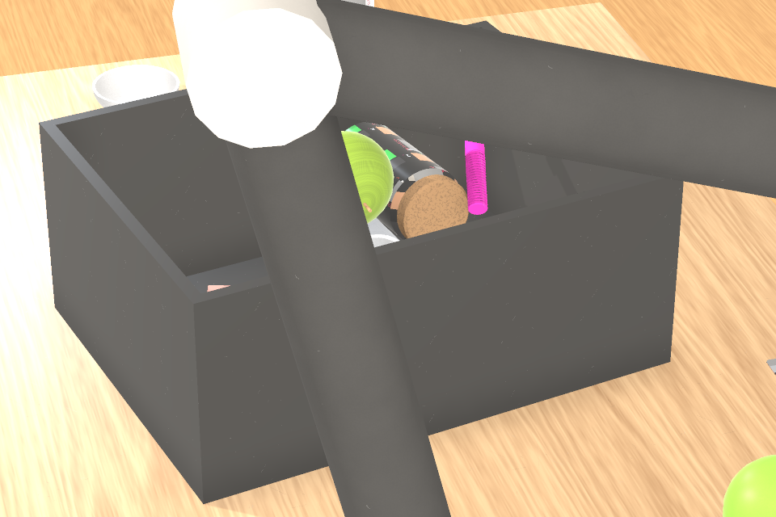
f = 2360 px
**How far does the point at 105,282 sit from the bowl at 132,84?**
Roughly 50 centimeters.

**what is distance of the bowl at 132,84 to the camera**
Approximately 225 centimeters.

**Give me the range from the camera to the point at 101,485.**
Depth: 172 centimeters.

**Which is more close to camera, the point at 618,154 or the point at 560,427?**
The point at 618,154 is nearer.

